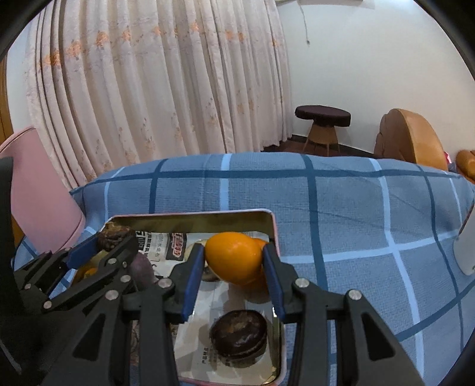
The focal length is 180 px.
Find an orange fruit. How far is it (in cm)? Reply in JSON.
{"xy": [233, 257], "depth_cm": 10.6}
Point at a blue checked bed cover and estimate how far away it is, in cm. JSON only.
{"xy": [356, 208], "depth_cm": 18.1}
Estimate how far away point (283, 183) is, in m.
0.205
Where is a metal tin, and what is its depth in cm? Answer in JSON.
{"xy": [193, 219], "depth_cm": 18.8}
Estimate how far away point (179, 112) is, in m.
1.029
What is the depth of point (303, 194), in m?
0.198
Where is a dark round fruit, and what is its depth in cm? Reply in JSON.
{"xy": [239, 333], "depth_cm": 10.0}
